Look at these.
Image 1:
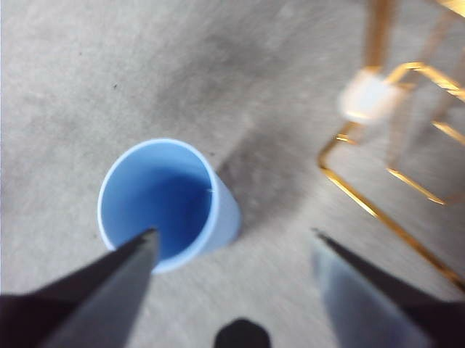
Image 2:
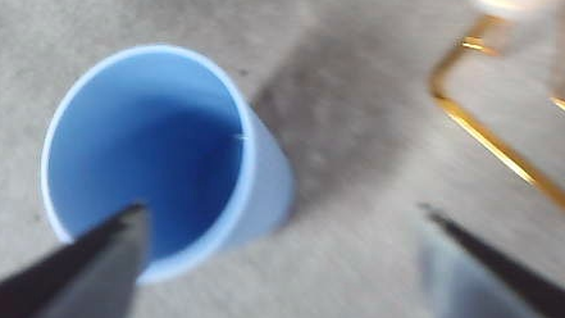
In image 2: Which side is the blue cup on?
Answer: left
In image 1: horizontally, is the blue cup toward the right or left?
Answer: left
